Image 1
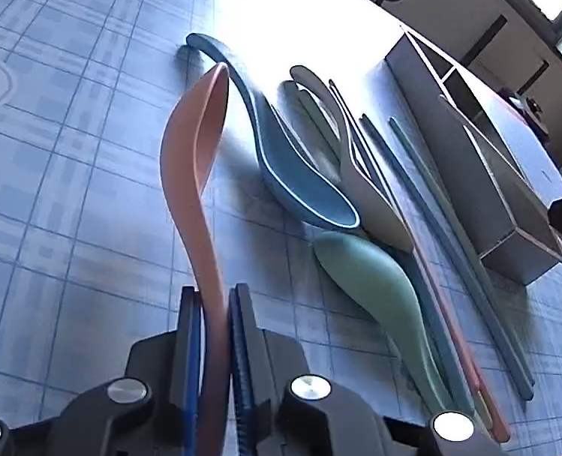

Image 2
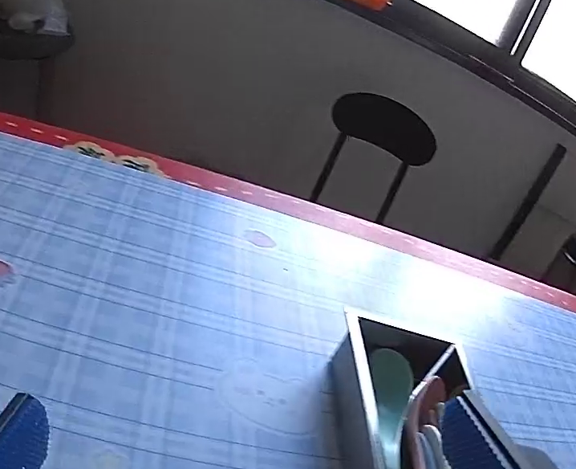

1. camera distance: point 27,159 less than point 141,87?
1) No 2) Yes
2
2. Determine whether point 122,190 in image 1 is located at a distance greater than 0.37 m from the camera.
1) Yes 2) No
2
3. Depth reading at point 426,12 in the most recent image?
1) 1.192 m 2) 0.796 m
1
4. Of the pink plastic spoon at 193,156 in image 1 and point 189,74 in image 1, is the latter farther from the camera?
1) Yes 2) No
1
